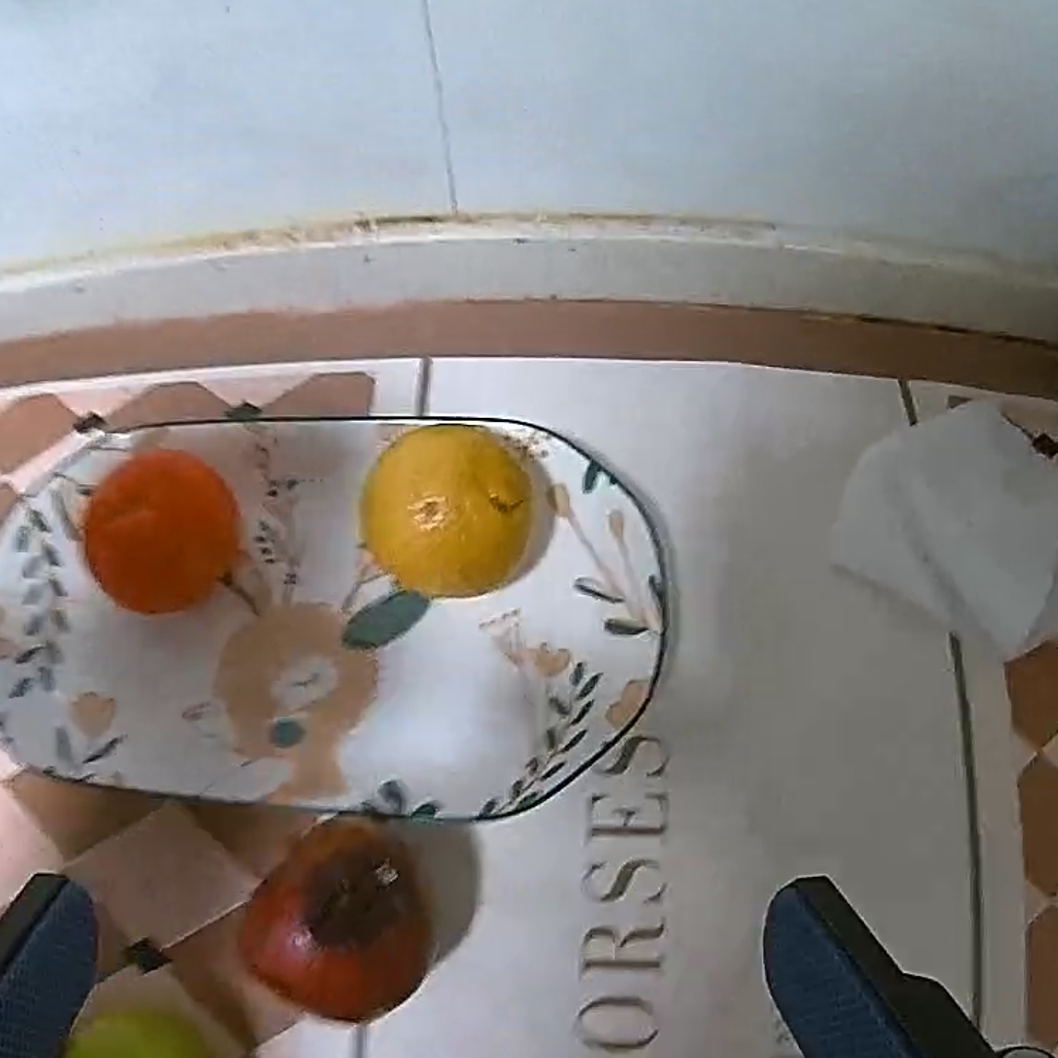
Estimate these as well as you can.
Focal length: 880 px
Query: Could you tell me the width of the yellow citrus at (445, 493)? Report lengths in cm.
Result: 5.9 cm or so.
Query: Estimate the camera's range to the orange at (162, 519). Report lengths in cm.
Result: 31.1 cm or so.
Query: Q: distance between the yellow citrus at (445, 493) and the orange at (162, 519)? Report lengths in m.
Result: It's about 0.106 m.
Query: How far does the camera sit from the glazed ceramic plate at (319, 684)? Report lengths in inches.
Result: About 13.0 in.
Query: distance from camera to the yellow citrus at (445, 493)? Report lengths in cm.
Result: Depth: 28.8 cm.
